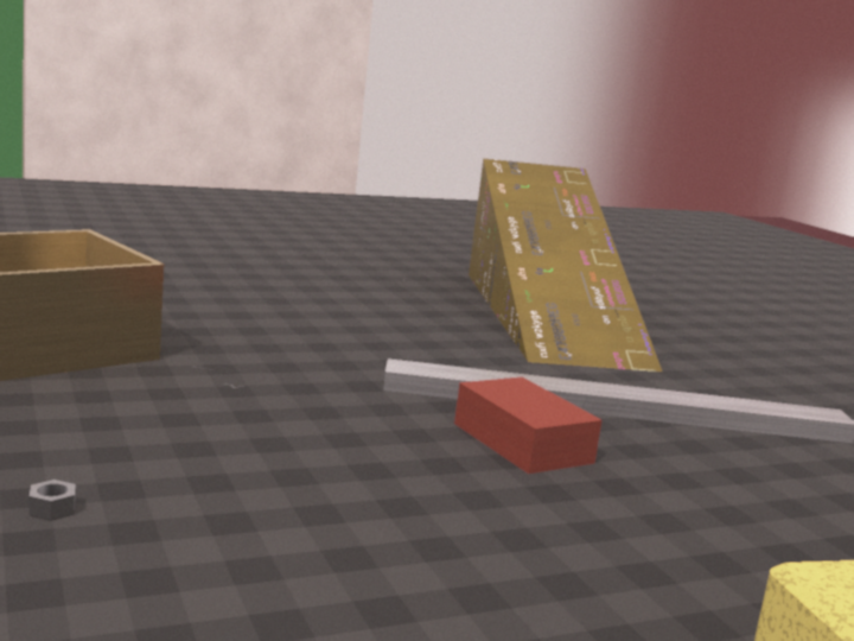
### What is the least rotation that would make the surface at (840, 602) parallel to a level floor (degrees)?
about 0 deg

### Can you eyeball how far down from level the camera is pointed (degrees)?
about 15 deg

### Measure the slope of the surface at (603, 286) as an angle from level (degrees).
about 23 deg

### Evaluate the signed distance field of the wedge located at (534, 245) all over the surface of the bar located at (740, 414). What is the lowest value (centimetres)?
about 3.8 cm

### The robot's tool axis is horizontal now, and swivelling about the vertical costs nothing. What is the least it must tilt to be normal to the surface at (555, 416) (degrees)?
about 90 deg

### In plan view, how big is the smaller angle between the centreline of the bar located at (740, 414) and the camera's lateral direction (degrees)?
about 1 deg

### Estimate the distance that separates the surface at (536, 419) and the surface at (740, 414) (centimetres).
about 9.0 cm

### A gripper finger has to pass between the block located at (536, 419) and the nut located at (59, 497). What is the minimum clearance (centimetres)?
about 11.9 cm

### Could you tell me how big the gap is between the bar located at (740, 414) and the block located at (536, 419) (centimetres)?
about 1.1 cm

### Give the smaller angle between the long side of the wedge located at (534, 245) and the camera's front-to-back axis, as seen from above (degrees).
about 8 deg

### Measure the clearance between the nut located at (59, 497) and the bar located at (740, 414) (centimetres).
about 12.4 cm

